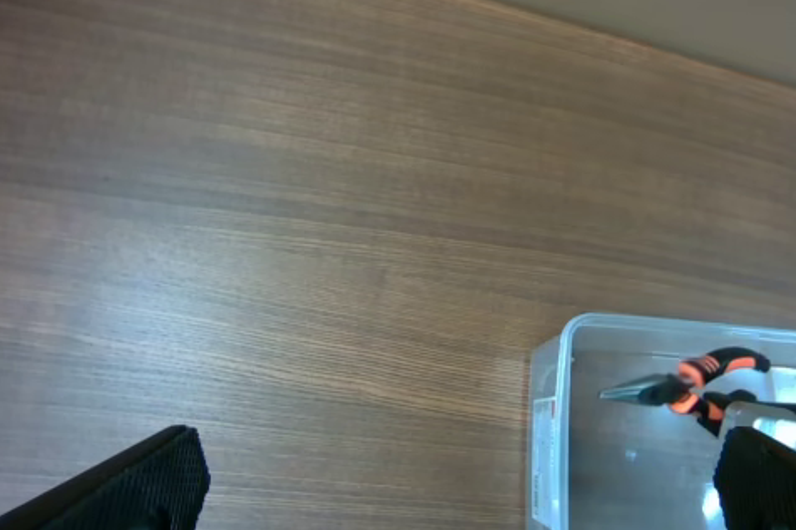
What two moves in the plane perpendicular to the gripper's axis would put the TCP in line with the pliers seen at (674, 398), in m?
0.147 metres right, 0.185 metres down

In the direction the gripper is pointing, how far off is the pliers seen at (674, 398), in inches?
Roughly 9.1 inches

